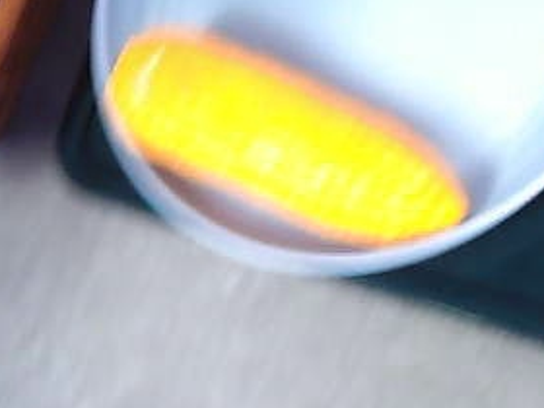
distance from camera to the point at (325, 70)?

0.337 m.

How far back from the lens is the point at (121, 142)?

0.328 m.

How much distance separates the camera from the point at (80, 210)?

0.365 m.

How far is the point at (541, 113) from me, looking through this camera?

0.300 m.

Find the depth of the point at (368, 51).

0.333 m.

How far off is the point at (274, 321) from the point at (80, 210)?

0.100 m.

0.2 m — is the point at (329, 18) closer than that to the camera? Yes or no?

No.

